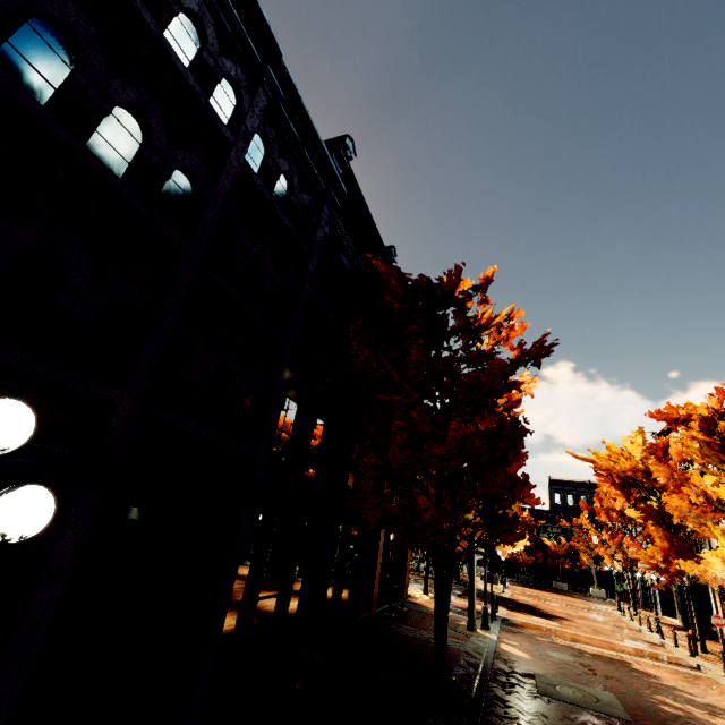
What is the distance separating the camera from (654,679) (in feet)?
41.4

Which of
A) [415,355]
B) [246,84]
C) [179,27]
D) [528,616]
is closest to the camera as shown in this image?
[179,27]

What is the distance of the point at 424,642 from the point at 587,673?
18.1ft

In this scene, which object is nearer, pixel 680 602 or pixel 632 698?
pixel 632 698

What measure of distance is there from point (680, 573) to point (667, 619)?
18.1 m

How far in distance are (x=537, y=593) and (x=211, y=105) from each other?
1702 inches

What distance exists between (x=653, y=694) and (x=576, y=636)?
24.9 feet

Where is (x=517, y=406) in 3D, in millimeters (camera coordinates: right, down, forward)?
(7485, 2111, 17547)

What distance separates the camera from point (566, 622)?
21.0m

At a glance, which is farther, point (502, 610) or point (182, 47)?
point (502, 610)

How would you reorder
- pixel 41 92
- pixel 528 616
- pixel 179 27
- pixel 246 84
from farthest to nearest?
pixel 528 616, pixel 246 84, pixel 179 27, pixel 41 92

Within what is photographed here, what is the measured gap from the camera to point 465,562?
4216 cm

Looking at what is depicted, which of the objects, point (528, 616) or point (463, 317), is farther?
point (528, 616)

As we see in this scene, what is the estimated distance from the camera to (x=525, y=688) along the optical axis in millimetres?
9766

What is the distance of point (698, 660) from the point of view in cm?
1591

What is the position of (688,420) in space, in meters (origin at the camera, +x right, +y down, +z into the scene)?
(13.65, 2.45, 15.20)

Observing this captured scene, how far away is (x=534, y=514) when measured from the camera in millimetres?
51156

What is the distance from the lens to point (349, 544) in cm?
1291

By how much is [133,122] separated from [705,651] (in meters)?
29.4

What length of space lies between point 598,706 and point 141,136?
1581 cm

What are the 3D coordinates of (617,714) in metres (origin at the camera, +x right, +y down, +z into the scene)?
(6.36, 8.76, 9.02)

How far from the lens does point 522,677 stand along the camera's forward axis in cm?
1052

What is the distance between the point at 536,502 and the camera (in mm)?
14898
